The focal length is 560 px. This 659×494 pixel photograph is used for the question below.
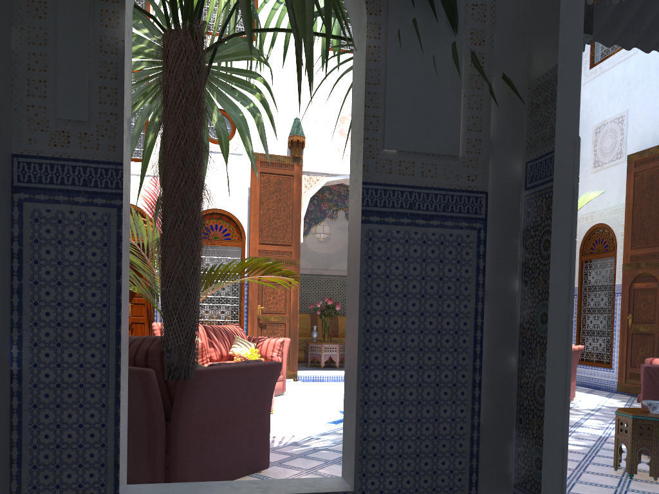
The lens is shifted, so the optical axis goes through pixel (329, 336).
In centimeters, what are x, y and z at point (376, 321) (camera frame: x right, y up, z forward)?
(15, 4, 180)

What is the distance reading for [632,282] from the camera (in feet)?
19.1

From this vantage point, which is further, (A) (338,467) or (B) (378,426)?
(A) (338,467)

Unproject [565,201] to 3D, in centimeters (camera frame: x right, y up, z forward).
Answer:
(67, 38, 160)

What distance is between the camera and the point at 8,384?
1.56 meters

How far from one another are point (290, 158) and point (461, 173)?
186 inches

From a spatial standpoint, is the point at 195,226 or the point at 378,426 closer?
the point at 378,426

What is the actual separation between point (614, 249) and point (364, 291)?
5.50m

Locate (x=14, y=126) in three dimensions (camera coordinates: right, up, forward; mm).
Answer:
(-865, 576, 1548)

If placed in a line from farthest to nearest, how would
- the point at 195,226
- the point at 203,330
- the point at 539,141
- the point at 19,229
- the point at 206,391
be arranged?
1. the point at 203,330
2. the point at 206,391
3. the point at 195,226
4. the point at 539,141
5. the point at 19,229

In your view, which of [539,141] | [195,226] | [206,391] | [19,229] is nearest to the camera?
[19,229]

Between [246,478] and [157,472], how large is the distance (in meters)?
0.49

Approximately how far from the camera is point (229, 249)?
848 cm

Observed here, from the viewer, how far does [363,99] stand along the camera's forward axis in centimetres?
161

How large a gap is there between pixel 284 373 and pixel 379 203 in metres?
3.78

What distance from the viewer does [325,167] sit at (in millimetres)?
6396

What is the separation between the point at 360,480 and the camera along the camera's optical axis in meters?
1.81

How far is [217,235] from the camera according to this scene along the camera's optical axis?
6204mm

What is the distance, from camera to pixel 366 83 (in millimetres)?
1757

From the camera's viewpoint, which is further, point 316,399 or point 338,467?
point 316,399

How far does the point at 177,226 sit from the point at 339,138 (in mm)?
4848

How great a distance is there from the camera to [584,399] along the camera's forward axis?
5.64 m

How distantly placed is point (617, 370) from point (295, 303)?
11.8ft
